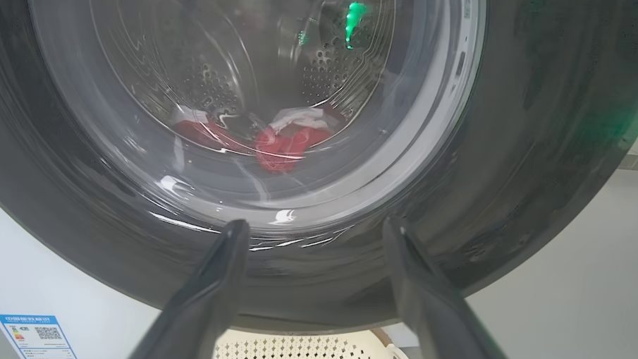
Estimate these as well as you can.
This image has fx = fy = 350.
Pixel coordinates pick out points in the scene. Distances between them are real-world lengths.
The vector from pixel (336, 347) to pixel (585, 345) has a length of 546 mm.
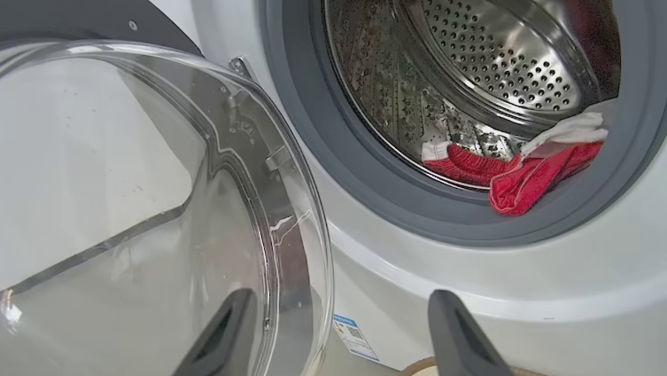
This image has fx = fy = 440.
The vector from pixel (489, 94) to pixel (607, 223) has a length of 454 mm.
